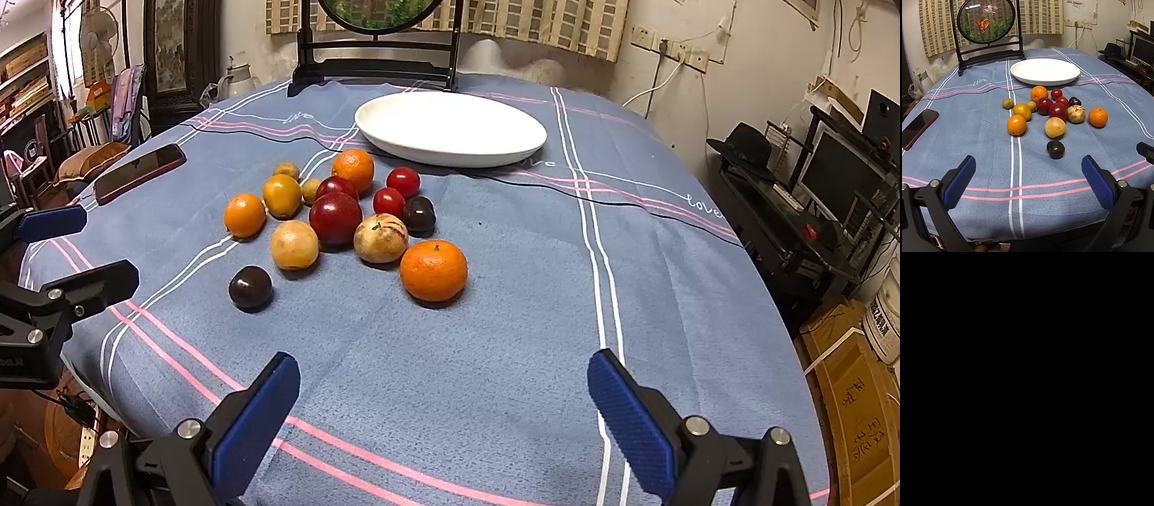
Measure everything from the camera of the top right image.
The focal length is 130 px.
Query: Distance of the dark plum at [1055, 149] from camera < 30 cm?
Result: Yes
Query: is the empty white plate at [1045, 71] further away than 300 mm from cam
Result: Yes
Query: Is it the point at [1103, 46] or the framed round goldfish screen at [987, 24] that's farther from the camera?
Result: point at [1103, 46]
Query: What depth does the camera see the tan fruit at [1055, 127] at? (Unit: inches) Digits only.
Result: 8.9
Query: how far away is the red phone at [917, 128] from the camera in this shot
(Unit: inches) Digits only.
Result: 10.6
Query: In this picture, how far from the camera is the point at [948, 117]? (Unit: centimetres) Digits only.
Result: 31.3
